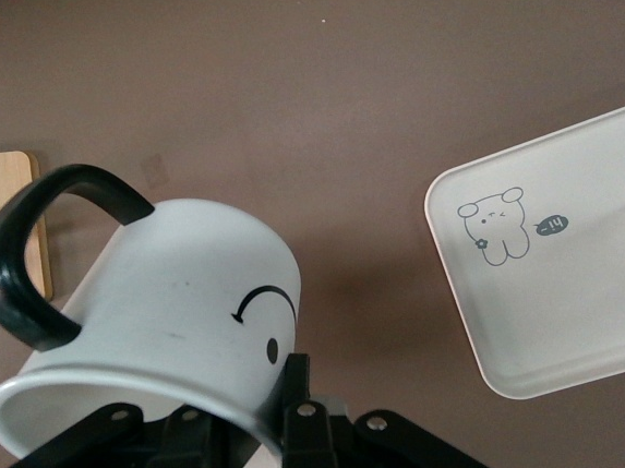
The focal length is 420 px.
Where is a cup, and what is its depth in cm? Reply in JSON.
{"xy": [172, 313], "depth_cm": 12.8}
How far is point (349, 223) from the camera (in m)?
0.398
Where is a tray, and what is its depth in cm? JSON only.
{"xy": [565, 270], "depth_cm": 37.6}
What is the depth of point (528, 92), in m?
0.372
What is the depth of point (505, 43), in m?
0.372
